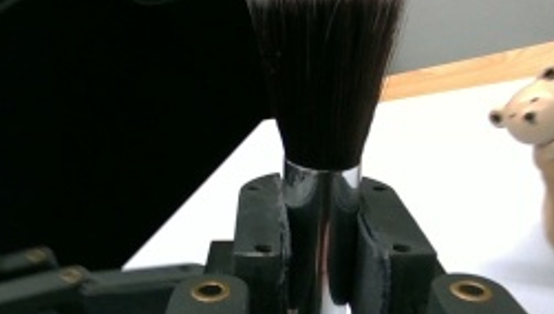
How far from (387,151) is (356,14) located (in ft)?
1.209

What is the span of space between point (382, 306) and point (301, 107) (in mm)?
35

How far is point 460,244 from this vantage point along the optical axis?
0.292 meters

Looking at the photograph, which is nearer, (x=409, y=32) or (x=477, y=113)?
(x=477, y=113)

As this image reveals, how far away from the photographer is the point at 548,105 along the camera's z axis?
190 mm

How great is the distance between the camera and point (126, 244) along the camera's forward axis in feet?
4.469

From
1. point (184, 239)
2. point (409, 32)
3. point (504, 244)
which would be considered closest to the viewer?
point (504, 244)

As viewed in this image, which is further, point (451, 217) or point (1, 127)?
point (1, 127)

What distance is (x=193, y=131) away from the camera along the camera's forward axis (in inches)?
59.28

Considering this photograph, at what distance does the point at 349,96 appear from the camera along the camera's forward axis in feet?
0.251

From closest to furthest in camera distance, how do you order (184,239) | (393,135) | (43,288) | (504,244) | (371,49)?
(371,49) < (43,288) < (504,244) < (393,135) < (184,239)

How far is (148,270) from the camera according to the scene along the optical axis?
13.5 centimetres

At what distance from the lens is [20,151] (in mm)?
1193

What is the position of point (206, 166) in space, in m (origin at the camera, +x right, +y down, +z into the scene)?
(-0.226, 0.033, 1.536)

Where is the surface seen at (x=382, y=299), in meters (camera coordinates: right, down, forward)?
(0.017, 0.023, 0.075)

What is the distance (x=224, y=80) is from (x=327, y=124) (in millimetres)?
1519

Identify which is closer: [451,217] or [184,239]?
[451,217]

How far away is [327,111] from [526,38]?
1.566m

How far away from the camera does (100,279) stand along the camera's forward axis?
0.443ft

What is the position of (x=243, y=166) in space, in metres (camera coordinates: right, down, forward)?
(-0.039, 0.012, 0.571)

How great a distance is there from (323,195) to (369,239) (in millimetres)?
11

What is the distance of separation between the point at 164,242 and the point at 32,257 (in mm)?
376

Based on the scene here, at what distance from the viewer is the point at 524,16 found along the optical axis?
1394 millimetres
